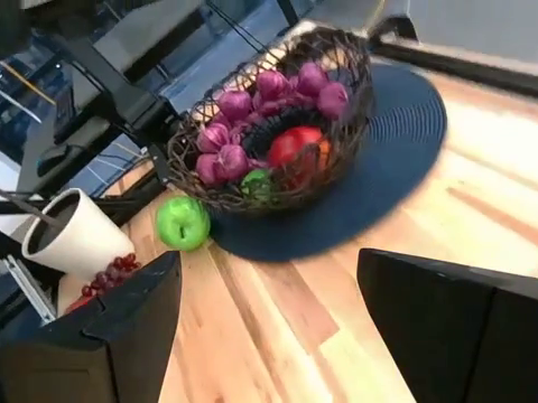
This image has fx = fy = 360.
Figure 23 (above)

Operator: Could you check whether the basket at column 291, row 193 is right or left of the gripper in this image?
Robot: Right
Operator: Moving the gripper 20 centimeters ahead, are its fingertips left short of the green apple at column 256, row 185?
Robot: Yes
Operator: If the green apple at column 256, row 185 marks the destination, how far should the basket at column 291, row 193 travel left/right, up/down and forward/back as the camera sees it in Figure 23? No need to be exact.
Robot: Left by 4 centimeters, then up by 1 centimeter, then back by 1 centimeter
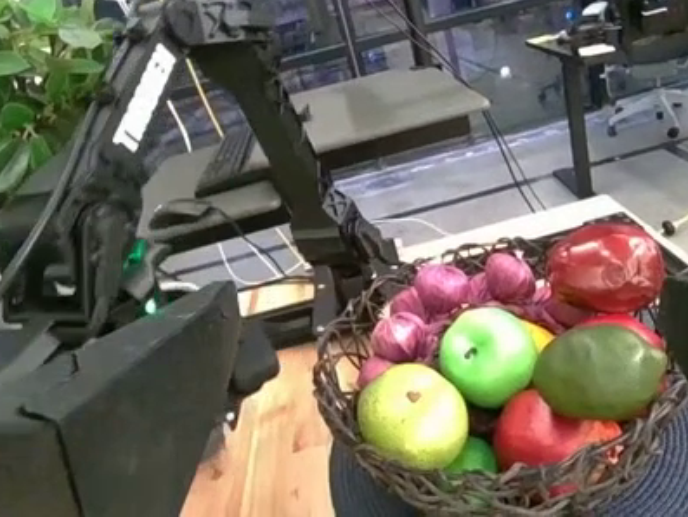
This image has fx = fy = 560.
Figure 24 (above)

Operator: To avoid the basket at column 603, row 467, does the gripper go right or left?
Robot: Left
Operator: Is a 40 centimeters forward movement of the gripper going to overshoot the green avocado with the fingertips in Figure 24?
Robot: Yes
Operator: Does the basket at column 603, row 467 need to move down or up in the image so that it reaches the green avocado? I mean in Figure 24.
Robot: Up
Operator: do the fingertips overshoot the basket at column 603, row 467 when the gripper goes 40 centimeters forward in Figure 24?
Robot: Yes
